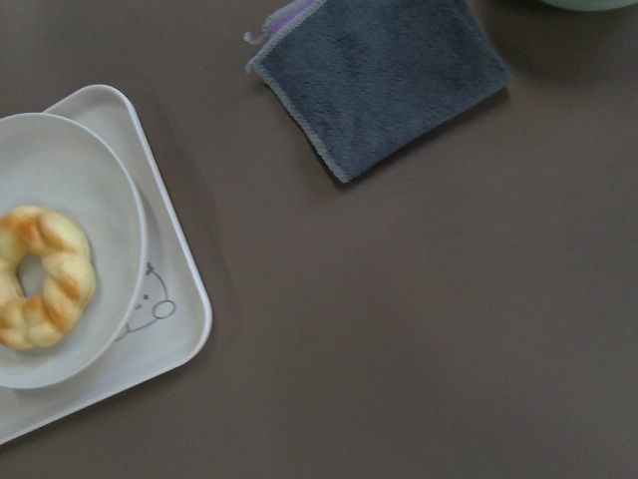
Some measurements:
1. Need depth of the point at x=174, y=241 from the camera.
~0.329 m
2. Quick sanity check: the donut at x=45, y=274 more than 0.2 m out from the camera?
yes
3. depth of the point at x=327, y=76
~0.301 m
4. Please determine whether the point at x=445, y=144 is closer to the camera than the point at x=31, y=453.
yes
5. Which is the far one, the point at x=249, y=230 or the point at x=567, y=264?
the point at x=249, y=230
